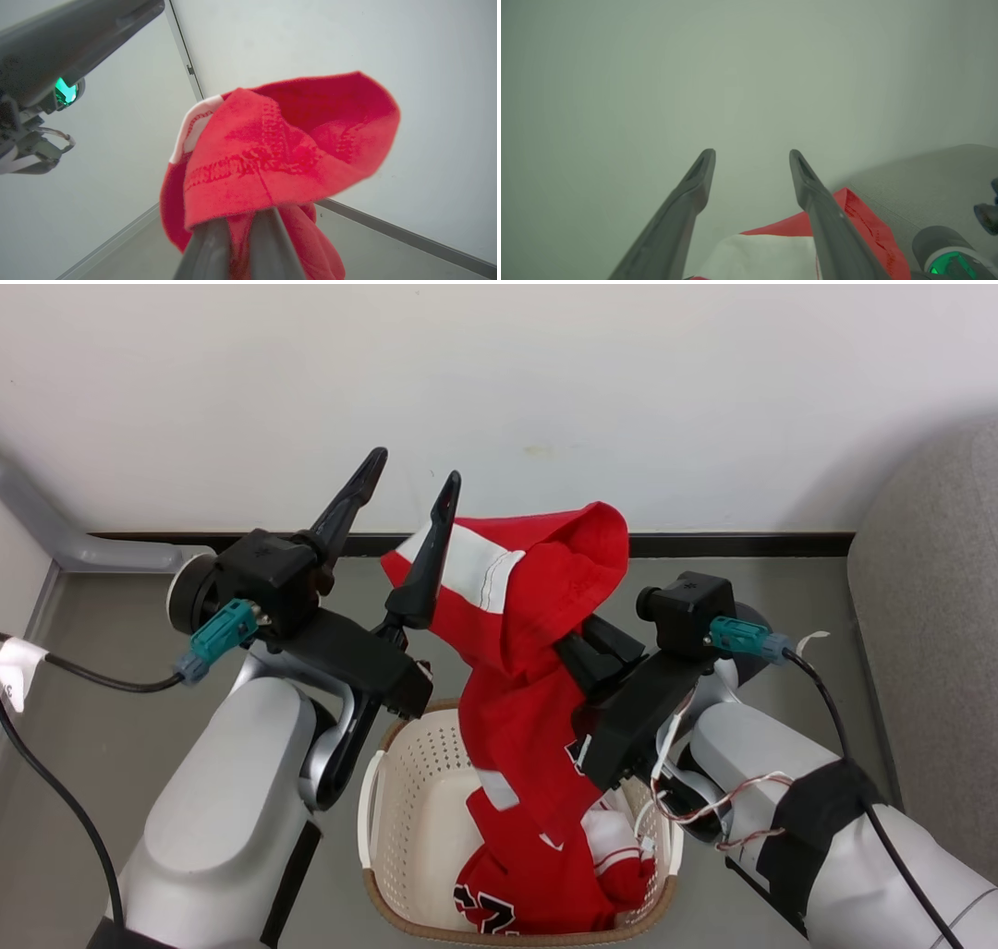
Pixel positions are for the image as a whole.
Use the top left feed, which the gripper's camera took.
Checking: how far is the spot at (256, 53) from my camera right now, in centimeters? 54.6 cm
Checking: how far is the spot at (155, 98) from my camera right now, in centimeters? 67.4 cm
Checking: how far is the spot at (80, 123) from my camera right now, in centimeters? 54.2 cm
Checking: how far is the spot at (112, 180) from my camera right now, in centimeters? 62.5 cm
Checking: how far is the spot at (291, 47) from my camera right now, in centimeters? 46.0 cm
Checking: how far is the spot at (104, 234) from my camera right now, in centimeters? 63.9 cm
